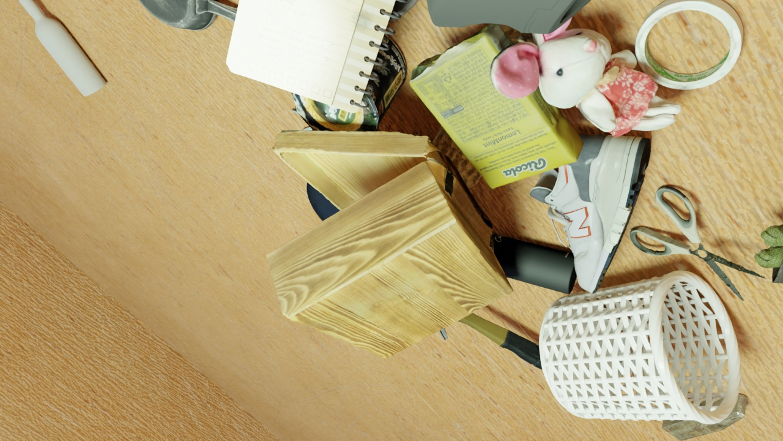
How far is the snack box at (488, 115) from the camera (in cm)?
63.3
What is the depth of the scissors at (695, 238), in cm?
69.5
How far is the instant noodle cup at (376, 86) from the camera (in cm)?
74.2
